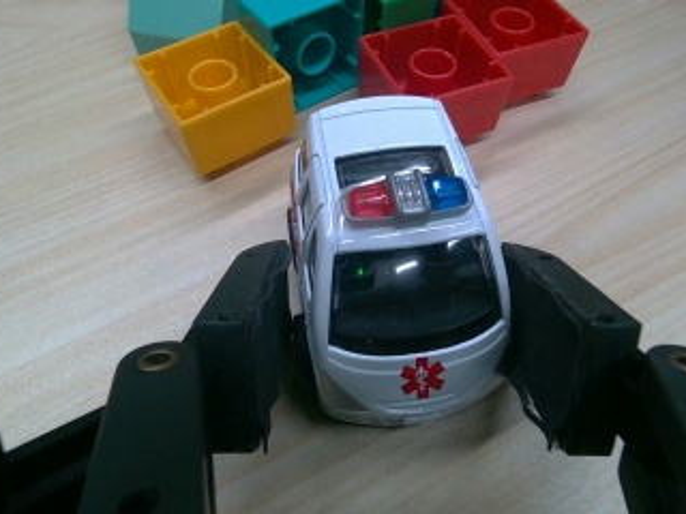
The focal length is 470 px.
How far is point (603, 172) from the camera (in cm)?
13.5
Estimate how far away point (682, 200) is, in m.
0.130
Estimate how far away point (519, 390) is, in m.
0.081
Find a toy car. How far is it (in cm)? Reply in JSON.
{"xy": [401, 322], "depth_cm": 7.6}
